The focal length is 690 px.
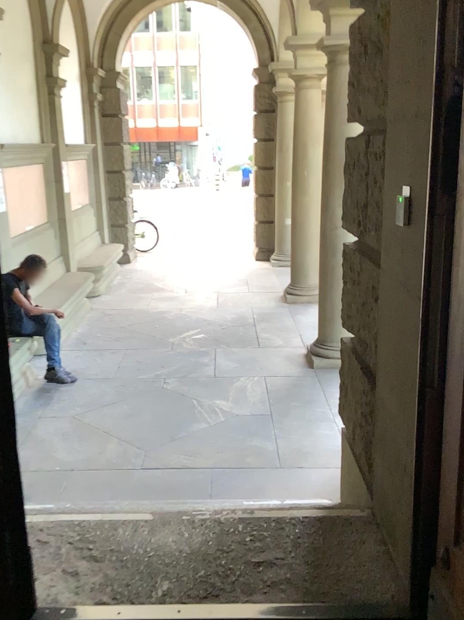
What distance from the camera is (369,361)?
10.0 feet

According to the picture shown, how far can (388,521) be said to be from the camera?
251 centimetres

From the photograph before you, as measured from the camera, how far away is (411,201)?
207cm

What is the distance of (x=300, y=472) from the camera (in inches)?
182

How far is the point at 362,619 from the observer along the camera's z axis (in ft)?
6.95

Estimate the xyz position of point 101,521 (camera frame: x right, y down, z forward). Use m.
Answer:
(-0.51, 0.82, 2.68)

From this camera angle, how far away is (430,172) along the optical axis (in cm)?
189

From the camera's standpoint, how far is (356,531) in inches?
101

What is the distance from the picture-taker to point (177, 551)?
245 cm

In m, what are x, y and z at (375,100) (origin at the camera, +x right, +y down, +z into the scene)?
(0.57, -0.83, 2.79)

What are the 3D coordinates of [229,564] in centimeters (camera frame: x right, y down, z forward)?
(-1, 87, 239)

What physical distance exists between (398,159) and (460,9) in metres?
0.92

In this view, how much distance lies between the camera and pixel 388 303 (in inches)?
95.6

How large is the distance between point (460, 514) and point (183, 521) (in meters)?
1.27
